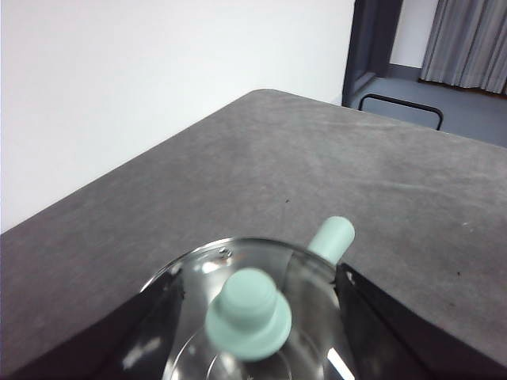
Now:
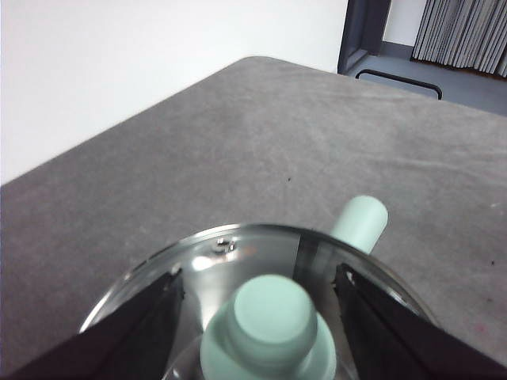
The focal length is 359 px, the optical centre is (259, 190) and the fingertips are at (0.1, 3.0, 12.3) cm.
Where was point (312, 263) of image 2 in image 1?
[294, 269]
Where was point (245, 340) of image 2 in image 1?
[231, 306]
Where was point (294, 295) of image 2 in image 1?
[263, 280]
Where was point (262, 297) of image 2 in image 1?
[243, 281]
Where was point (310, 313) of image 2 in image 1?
[273, 291]
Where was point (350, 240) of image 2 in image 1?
[322, 251]
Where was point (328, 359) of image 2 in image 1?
[286, 321]
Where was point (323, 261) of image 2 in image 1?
[302, 268]
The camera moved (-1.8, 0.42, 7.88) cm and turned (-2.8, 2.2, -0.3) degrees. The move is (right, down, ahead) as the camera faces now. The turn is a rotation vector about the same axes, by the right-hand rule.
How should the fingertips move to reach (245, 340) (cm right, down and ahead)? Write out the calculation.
In image 1: (231, 306)
Lens distortion: small
With the camera's turn undone = (231, 306) rotated by (2.8, -2.2, 0.3) degrees = (217, 287)
Disparity in y = 287 - 340 = -53 px
Pixels from centre = 287 - 190 = 97 px
Depth = (focal length * move down - pixels from centre * move ahead) / disparity = (359 * 0.42 - 97 * 7.88) / (-53) = (150.78 - 764.36) / (-53) = -613.58 / (-53) = 11.6 cm
Right of the camera = (x - centre x) * depth / focal length = (245 - 259) * 11.6 / 359 = -0.5 cm
Down from the camera = (y - centre y) * depth / focal length = (340 - 190) * 11.6 / 359 = 4.8 cm
Offset = (right, down, depth) - fingertips = (-0.5, 4.8, 11.6) - (0.1, 3.0, 12.3) = (-0.6, 1.8, -0.7) cm
Between the fingers? maybe
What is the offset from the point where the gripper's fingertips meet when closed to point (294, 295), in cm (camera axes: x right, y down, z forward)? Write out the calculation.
In image 1: (263, 280)
Lens distortion: small
With the camera's turn undone = (263, 280) rotated by (2.8, -2.2, 0.3) degrees = (249, 262)
Disparity in x = 249 - 294 = -45 px
Pixels from centre = 249 - 259 = -10 px
Depth = (focal length * move right - pixels from centre * move ahead) / disparity = (359 * (-1.8) - (-10) * 7.88) / (-45) = (-646.2 - (-78.8)) / (-45) = -567.4 / (-45) = 12.6 cm
Right of the camera = (x - centre x) * depth / focal length = (294 - 259) * 12.6 / 359 = 1.2 cm
Down from the camera = (y - centre y) * depth / focal length = (295 - 190) * 12.6 / 359 = 3.7 cm
Offset = (right, down, depth) - fingertips = (1.2, 3.7, 12.6) - (0.1, 3.0, 12.3) = (1.1, 0.7, 0.3) cm
Between the fingers? yes
